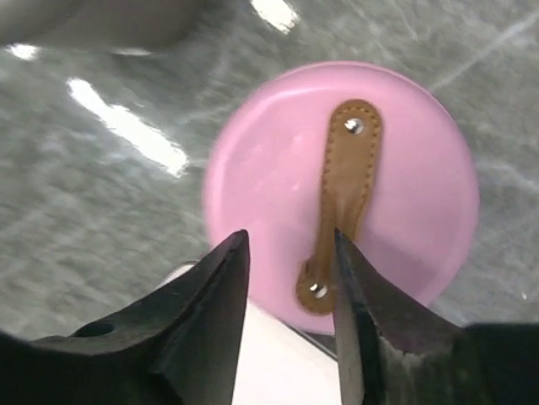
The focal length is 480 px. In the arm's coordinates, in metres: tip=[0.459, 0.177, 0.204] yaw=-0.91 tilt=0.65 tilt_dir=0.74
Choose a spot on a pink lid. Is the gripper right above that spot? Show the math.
Pink lid: at (262, 180)
Spot straight below the gripper: (296, 214)
Gap right in the image ≈ -0.013 m
Gap up in the image ≈ 0.013 m
Image right, in the arm's axes = (cos(yaw), sin(yaw)) = (cos(-0.91), sin(-0.91)) = (0.614, -0.790)
Image up, in the arm's axes = (-sin(yaw), cos(yaw)) = (0.790, 0.614)
Move = gap right × image right + gap up × image up = -0.013 × (0.614, -0.790) + 0.013 × (0.790, 0.614) = (0.002, 0.018) m
New position = tip + move = (0.459, 0.177) + (0.002, 0.018) = (0.461, 0.195) m
Length of the move = √(0.002² + 0.018²) = 0.018 m
Lined up (within 0.02 m)? 0.018 < 0.02, so yes
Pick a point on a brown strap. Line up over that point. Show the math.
Brown strap: at (357, 120)
Spot straight below the gripper: (296, 214)
Gap right in the image ≈ 0.021 m
Gap up in the image ≈ 0.035 m
Image right, in the arm's axes = (cos(yaw), sin(yaw)) = (cos(-0.91), sin(-0.91)) = (0.614, -0.790)
Image up, in the arm's axes = (-sin(yaw), cos(yaw)) = (0.790, 0.614)
Move = gap right × image right + gap up × image up = 0.021 × (0.614, -0.790) + 0.035 × (0.790, 0.614) = (0.041, 0.005) m
New position = tip + move = (0.459, 0.177) + (0.041, 0.005) = (0.500, 0.182) m
Length of the move = √(0.041² + 0.005²) = 0.041 m
Already lined up (within 0.02 m)? 0.041 ≥ 0.02, so no
